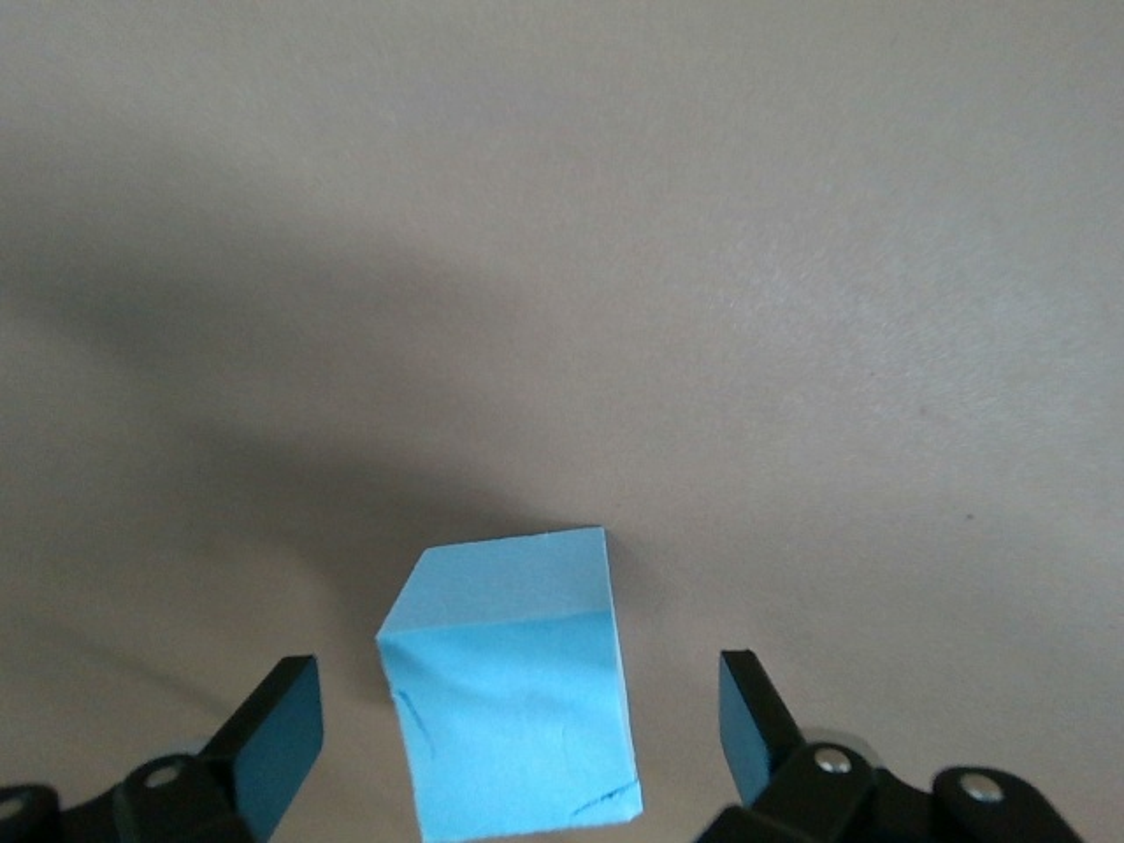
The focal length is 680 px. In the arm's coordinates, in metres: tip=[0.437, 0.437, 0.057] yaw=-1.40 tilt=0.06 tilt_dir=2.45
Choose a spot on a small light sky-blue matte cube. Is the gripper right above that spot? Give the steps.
Small light sky-blue matte cube: at (497, 636)
Going straight down, the gripper lands at: (521, 671)
Gap right in the image ≈ -0.005 m
Gap up in the image ≈ 0.014 m
Image right, in the arm's axes = (cos(yaw), sin(yaw)) = (cos(-1.40), sin(-1.40)) = (0.170, -0.985)
Image up, in the arm's axes = (-sin(yaw), cos(yaw)) = (0.985, 0.170)
Move = gap right × image right + gap up × image up = -0.005 × (0.170, -0.985) + 0.014 × (0.985, 0.170) = (0.013, 0.007) m
Goal = tip + move = (0.437, 0.437) + (0.013, 0.007) = (0.450, 0.444) m
Length of the move = √(0.013² + 0.007²) = 0.015 m
Lined up (within 0.02 m)? 0.015 < 0.02, so yes
